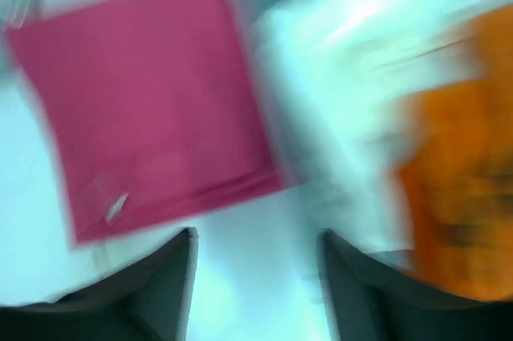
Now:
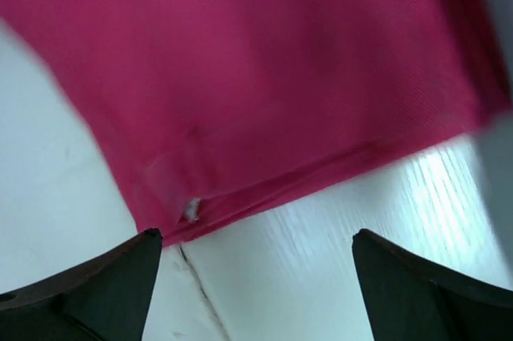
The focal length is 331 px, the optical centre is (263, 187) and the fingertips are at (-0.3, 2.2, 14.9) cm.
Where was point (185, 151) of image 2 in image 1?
[127, 167]
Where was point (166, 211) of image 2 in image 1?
[95, 213]
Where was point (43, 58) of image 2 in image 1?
[42, 98]
